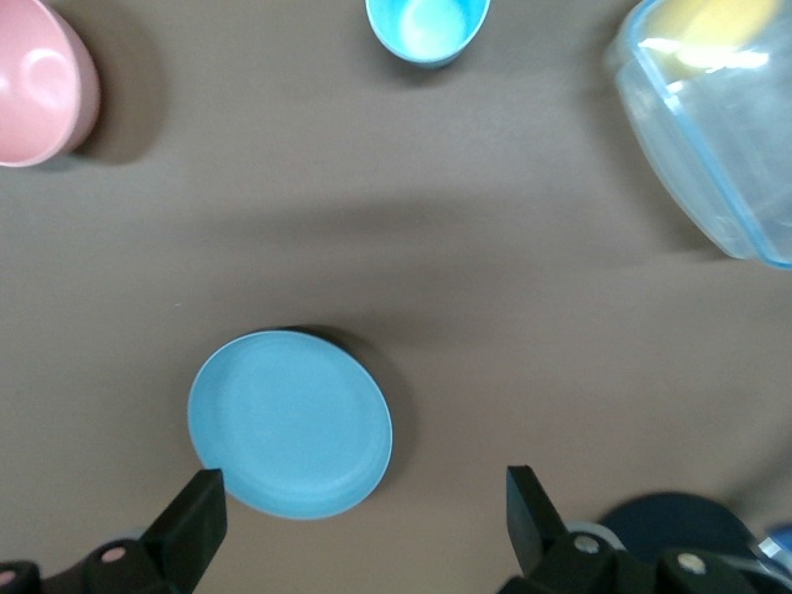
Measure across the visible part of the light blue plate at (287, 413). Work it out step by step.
Physical size ≈ 20.4 cm
Edges: (222, 348), (361, 501)
Apparent size = √((361 − 222)² + (501 − 348)²) = 207 px
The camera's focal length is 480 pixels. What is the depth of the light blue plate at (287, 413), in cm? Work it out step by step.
Distance from the camera = focal length × physical size / apparent size = 480 × 20.4 / 207 = 47.3 cm
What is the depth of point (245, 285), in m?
0.448
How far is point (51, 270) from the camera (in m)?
0.466
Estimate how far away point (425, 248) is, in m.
0.421
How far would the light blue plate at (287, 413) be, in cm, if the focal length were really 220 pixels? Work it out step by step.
Distance from the camera = focal length × physical size / apparent size = 220 × 20.4 / 207 = 21.7 cm
